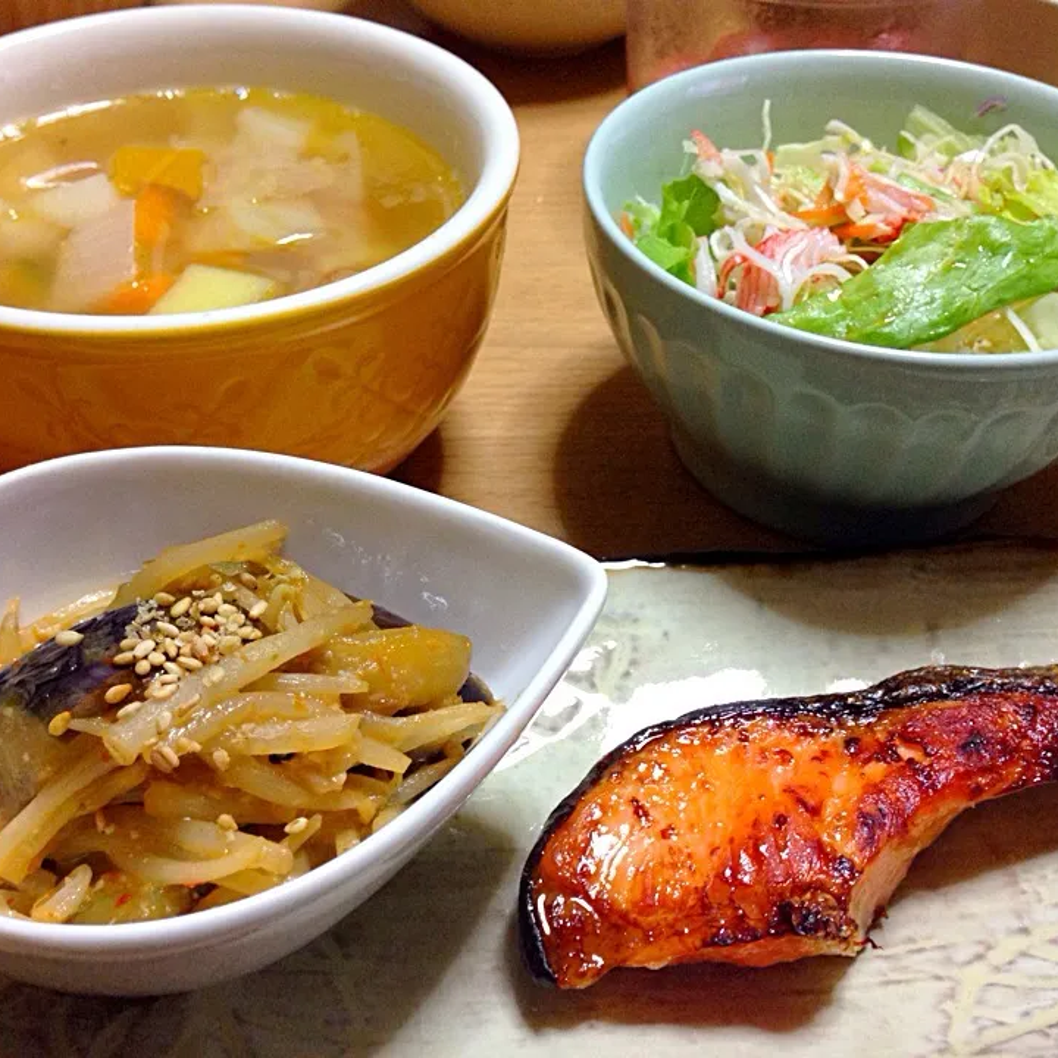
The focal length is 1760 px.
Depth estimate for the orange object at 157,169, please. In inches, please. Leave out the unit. 11.9
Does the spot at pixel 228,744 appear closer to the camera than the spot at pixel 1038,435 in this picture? yes
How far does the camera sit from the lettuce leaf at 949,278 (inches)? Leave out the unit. 11.6
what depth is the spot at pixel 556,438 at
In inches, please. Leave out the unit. 12.9
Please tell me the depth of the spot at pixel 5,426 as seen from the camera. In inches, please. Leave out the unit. 10.8
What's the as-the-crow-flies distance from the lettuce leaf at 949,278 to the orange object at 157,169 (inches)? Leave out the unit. 5.3
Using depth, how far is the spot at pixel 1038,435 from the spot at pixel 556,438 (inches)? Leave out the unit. 3.5
